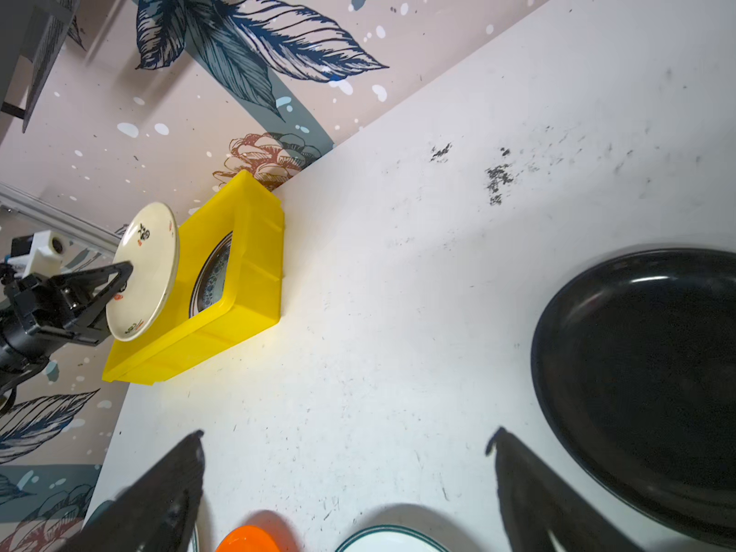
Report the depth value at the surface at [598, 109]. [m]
0.297m
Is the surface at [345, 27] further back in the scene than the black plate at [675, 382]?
yes
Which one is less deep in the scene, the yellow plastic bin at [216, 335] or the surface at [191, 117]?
the yellow plastic bin at [216, 335]
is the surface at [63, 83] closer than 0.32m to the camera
no
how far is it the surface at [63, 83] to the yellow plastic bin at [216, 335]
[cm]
45.5cm
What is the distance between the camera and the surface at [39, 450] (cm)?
57.9cm
